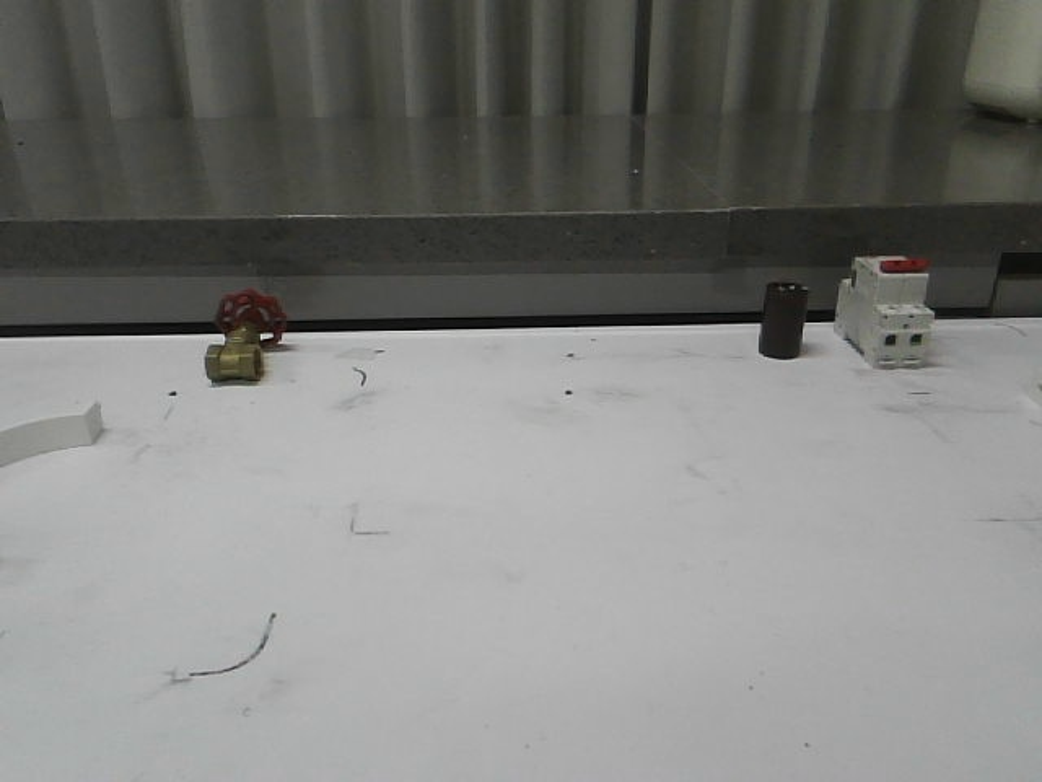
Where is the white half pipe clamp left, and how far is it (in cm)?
(20, 442), 46.9 cm
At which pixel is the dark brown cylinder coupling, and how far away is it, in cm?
(782, 323), 57.8 cm
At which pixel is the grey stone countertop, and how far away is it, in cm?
(80, 194), 128.2 cm
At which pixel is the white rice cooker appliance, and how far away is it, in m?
(1003, 69), 1.013 m
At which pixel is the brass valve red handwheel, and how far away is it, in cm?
(253, 323), 60.2 cm
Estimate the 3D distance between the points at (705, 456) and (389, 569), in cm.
19.6
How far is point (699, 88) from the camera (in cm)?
127.1
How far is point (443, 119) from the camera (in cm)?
124.0
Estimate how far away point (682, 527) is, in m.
0.405
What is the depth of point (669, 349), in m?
0.615
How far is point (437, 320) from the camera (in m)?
0.670
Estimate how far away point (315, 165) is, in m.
1.298
